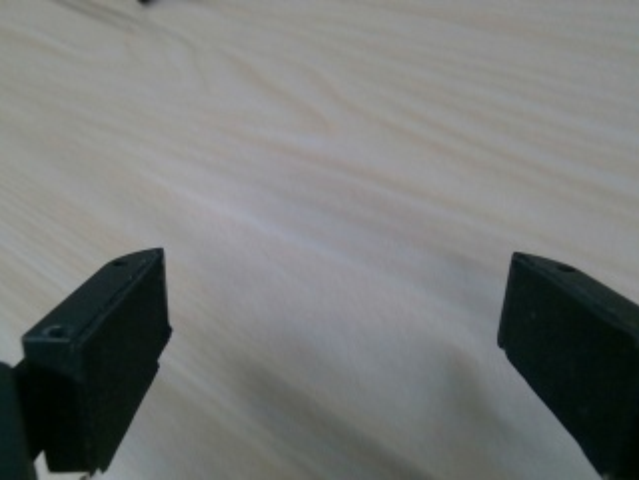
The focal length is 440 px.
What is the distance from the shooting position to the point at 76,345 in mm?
60

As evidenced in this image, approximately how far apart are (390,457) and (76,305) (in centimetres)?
8.1

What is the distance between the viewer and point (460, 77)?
177 millimetres

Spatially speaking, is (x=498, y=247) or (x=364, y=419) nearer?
(x=364, y=419)

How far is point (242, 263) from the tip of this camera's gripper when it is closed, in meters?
0.035

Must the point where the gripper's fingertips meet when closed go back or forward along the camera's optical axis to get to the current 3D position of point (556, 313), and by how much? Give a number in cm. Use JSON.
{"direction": "back", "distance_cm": 3.2}

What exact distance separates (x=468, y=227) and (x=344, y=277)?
0.141 ft

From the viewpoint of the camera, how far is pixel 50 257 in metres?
0.139

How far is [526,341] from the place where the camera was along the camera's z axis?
9.0 centimetres

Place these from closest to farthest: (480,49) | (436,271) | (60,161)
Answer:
1. (436,271)
2. (60,161)
3. (480,49)

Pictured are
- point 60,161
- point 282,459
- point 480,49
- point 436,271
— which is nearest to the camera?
point 282,459

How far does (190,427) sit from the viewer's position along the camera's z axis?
0.112 metres

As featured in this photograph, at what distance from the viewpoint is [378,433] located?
110 mm

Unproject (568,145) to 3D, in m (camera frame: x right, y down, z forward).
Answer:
(0.086, -0.033, 0.156)

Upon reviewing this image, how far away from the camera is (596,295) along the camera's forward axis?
0.249 feet

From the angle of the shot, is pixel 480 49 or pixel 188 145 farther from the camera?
pixel 480 49

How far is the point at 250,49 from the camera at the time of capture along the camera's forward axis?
0.630 feet

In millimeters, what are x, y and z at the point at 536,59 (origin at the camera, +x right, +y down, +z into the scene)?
(87, -73, 181)

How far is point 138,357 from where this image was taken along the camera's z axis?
0.080 m

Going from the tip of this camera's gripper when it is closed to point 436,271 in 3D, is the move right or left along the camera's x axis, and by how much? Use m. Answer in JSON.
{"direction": "right", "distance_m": 0.034}

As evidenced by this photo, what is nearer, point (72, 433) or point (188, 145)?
point (72, 433)

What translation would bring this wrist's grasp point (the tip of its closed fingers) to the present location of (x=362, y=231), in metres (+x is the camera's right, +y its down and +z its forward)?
(0.012, -0.009, 0.028)

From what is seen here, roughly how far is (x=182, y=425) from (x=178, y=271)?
4.6cm

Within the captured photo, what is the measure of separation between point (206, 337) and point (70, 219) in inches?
2.73

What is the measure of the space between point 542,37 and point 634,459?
6.88 inches

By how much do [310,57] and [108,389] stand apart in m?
0.161

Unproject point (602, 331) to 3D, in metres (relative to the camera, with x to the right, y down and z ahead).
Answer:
(0.044, 0.014, 0.071)
